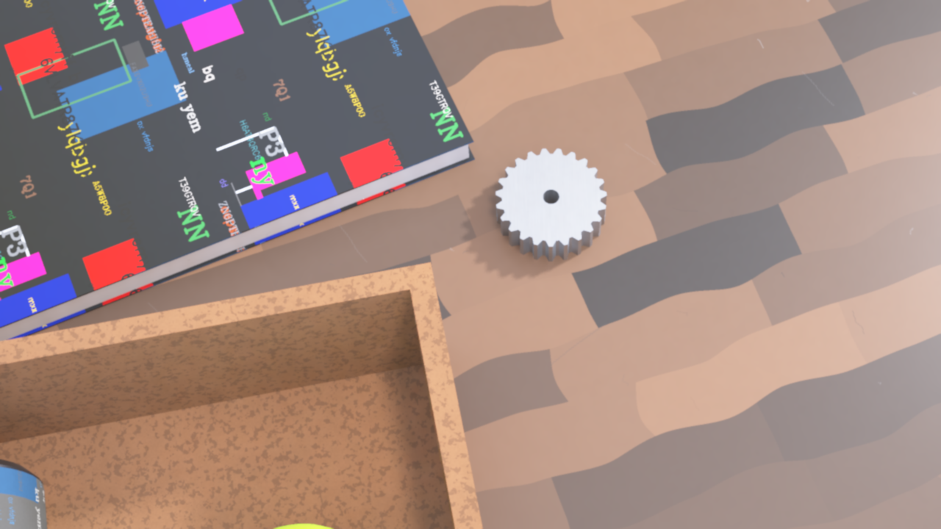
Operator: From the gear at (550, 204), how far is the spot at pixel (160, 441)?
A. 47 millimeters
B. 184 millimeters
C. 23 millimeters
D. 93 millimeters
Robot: B.
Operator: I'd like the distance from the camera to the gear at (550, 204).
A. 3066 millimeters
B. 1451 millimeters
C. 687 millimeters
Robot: C.
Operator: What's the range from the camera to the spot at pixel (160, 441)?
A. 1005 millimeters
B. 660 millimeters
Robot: B.
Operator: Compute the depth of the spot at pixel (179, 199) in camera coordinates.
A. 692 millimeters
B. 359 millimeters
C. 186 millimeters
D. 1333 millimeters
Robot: A.
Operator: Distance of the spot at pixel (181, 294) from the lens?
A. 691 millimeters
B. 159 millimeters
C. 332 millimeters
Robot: A.
